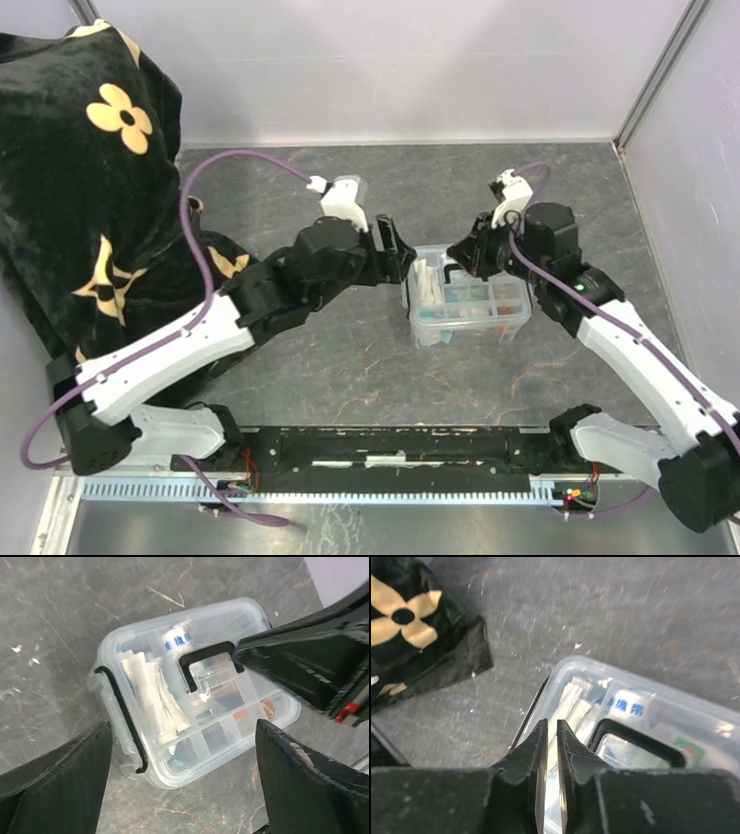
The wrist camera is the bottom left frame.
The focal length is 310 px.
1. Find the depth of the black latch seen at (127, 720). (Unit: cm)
The estimated depth of the black latch seen at (127, 720) from the camera is 29.2 cm.
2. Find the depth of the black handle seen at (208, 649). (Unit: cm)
The estimated depth of the black handle seen at (208, 649) from the camera is 34.1 cm.
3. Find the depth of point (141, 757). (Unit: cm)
The estimated depth of point (141, 757) from the camera is 29.2 cm.
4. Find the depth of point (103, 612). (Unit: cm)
The estimated depth of point (103, 612) from the camera is 43.9 cm.
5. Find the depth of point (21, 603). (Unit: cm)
The estimated depth of point (21, 603) from the camera is 39.2 cm.
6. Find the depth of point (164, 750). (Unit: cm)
The estimated depth of point (164, 750) from the camera is 30.0 cm.
